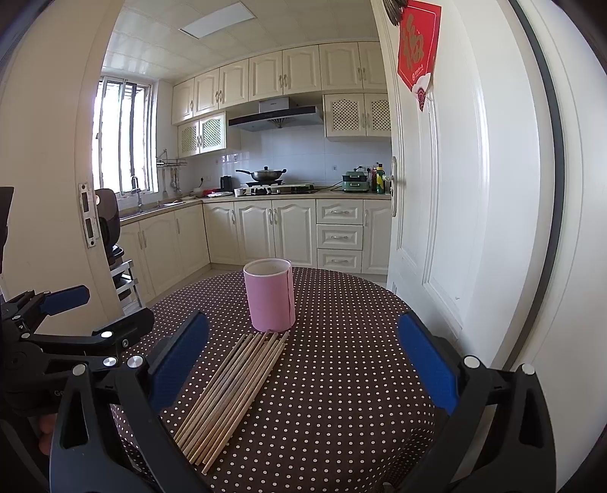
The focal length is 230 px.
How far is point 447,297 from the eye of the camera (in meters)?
0.45

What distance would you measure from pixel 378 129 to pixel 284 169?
3.281 feet

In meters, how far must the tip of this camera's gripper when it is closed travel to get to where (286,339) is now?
0.25

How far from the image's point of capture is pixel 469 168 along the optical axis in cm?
33.3

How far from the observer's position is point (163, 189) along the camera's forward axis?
2247mm

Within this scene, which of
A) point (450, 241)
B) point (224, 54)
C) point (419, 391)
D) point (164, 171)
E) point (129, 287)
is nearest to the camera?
point (419, 391)

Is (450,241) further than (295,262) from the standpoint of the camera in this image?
No

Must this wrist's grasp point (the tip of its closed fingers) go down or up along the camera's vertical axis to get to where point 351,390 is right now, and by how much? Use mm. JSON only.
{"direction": "down", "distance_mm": 142}

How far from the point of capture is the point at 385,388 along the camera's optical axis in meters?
0.25

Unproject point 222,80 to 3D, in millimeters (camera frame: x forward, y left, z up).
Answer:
(1886, 854, 1752)

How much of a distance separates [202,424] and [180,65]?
2782 millimetres

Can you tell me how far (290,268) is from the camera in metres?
0.36

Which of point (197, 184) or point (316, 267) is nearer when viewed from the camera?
point (316, 267)

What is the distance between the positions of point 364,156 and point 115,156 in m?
2.50

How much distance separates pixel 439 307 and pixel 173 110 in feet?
9.97

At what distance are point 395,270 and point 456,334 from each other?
0.59m

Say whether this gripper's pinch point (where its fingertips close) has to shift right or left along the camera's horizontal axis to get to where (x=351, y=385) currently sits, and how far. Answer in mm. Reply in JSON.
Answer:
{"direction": "right", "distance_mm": 59}

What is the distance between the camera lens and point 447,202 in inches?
17.83

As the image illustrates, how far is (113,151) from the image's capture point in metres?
1.55

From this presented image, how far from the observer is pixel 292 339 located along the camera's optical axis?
35.6cm

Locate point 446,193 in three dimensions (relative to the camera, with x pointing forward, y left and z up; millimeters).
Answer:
(453, -325, 123)

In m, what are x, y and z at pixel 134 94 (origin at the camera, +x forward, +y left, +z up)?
(1.585, 1.796, 1.628)

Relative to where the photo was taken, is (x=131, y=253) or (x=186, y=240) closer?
(x=131, y=253)

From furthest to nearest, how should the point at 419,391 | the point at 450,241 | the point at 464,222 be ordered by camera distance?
the point at 450,241 → the point at 464,222 → the point at 419,391

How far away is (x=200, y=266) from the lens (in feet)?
7.37

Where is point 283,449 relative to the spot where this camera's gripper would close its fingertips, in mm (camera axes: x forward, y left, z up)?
(44, 22, -169)

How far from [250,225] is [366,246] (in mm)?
1073
